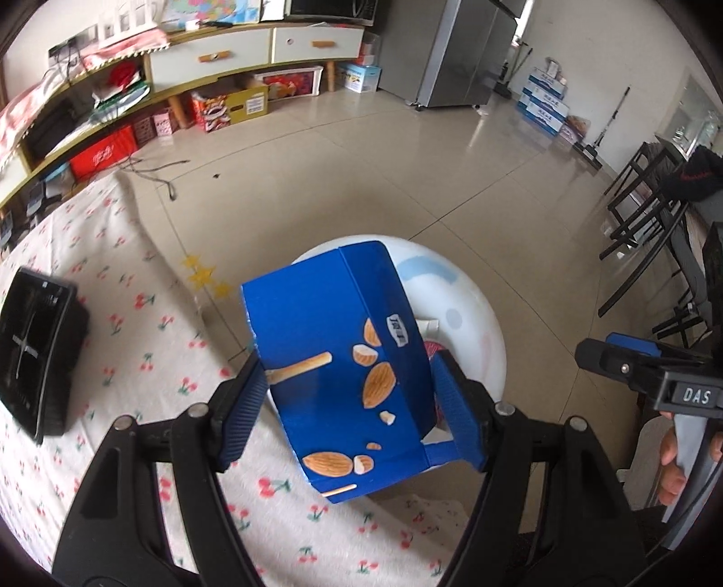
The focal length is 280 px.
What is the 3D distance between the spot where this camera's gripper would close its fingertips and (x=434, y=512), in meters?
0.255

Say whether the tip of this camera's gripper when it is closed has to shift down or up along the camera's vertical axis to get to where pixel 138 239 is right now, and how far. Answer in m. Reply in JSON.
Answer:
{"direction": "up", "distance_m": 0.073}

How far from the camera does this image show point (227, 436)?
0.219ft

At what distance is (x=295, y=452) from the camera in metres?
0.096

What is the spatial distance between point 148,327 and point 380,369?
6.18 inches

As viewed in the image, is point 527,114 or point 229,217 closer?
point 229,217

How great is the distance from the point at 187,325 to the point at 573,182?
2.018 metres

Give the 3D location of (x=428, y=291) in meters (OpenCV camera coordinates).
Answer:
(0.076, 0.007, 0.262)

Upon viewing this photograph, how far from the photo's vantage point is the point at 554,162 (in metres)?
1.341

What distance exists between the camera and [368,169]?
811 millimetres

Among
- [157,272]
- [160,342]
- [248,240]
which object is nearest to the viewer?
[160,342]

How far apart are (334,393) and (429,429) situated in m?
0.043

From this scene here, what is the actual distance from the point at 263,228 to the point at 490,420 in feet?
2.056

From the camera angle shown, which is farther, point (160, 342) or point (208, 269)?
point (208, 269)

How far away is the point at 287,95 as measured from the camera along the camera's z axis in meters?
1.041

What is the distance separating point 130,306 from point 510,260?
83.6cm

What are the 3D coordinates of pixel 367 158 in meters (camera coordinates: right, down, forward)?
(0.059, -0.414, 0.850)

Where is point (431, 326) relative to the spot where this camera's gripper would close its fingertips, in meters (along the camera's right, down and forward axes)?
(0.085, 0.009, 0.146)

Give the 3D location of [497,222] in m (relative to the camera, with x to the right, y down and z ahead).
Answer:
(0.476, -0.198, 0.790)

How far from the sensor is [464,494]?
1.221ft

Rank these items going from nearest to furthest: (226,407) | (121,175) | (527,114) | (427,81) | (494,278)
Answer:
(226,407) → (121,175) → (494,278) → (427,81) → (527,114)

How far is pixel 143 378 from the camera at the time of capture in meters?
0.132

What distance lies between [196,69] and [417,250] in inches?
40.51

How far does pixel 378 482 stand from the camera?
92mm

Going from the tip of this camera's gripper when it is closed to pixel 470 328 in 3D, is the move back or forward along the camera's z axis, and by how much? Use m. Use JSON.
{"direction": "forward", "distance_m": 0.102}

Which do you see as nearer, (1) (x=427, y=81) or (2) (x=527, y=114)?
(1) (x=427, y=81)

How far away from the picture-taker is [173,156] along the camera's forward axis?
73.8cm
